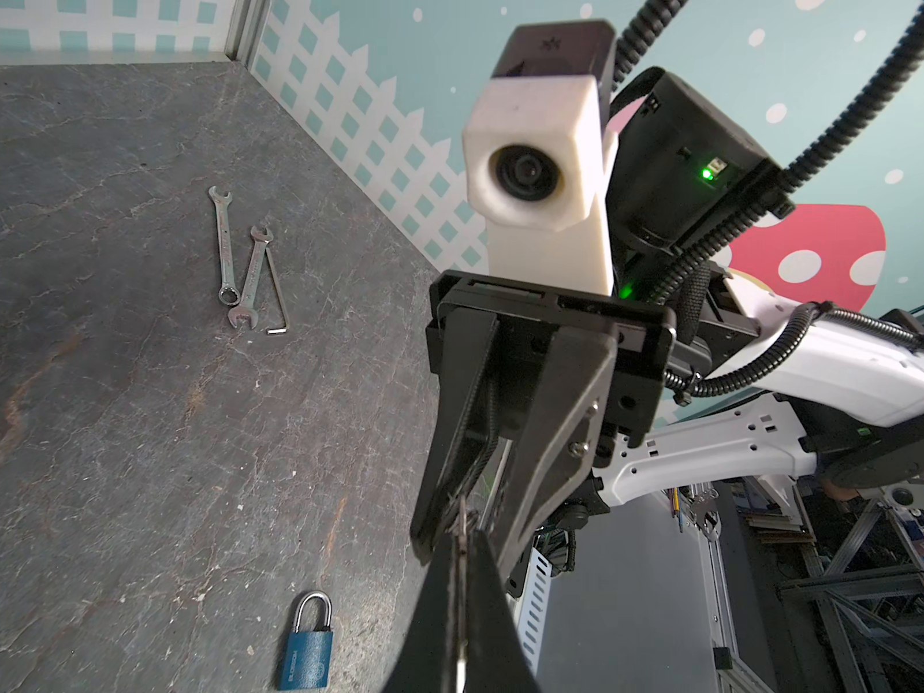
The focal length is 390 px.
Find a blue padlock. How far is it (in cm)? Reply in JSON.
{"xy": [307, 645], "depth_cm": 31.2}
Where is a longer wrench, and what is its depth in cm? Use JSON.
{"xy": [226, 294], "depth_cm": 42.9}
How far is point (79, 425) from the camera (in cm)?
30.3
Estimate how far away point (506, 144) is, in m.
0.104
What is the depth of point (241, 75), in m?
0.627
